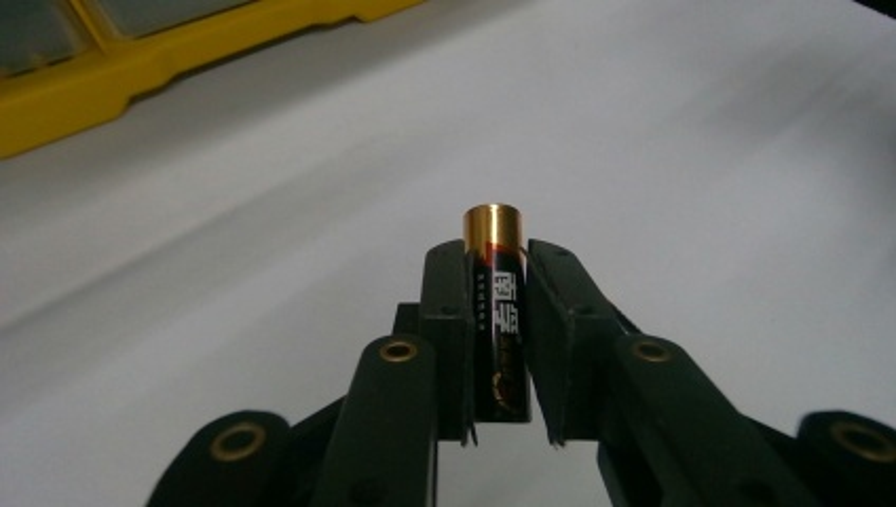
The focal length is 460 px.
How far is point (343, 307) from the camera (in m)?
0.175
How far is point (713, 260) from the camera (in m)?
0.199
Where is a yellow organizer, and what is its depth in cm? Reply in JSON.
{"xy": [91, 51], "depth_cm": 20.2}
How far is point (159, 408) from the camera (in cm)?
15.1
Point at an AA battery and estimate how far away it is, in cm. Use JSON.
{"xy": [493, 224], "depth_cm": 9.5}
